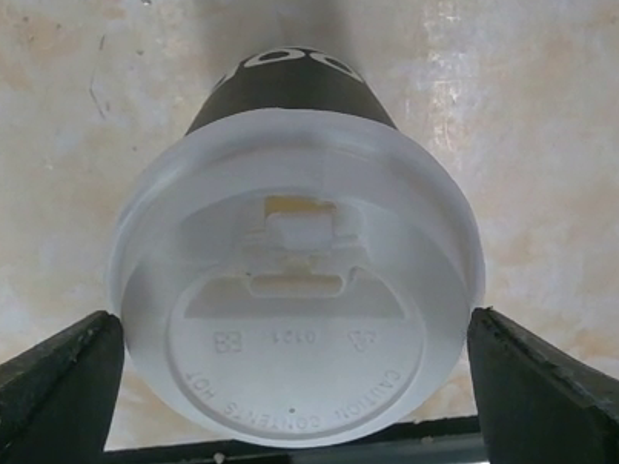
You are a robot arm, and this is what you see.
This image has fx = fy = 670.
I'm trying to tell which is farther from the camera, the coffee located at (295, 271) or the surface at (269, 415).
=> the surface at (269, 415)
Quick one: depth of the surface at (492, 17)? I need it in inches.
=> 9.1 in
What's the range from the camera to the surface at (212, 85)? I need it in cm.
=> 24.1 cm
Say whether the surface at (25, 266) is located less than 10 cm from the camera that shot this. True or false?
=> false
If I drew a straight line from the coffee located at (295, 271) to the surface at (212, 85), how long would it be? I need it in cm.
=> 12.3 cm
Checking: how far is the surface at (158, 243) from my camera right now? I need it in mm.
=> 135 mm
